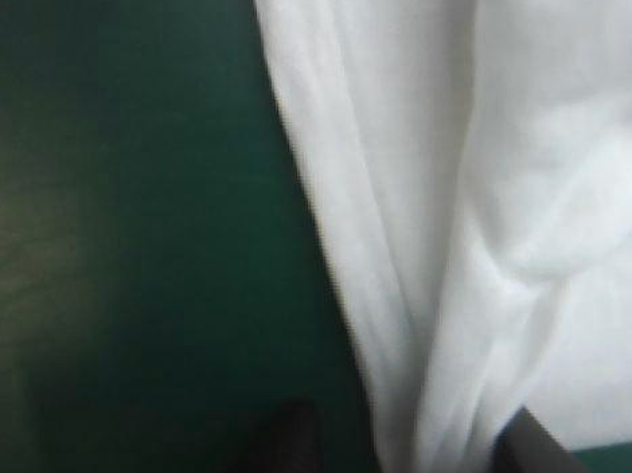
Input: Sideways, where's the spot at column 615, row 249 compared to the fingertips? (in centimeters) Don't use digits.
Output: right by four centimetres
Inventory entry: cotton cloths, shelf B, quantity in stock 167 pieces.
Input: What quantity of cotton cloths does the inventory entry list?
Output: The entry lists 167 pieces of cotton cloths in stock.
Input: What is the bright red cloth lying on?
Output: The cloth is white, not red; it's on a dark green surface.
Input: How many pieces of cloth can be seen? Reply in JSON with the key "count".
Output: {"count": 1}
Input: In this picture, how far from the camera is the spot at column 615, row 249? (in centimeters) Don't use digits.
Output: eleven centimetres
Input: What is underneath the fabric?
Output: A dark green surface is under the fabric.
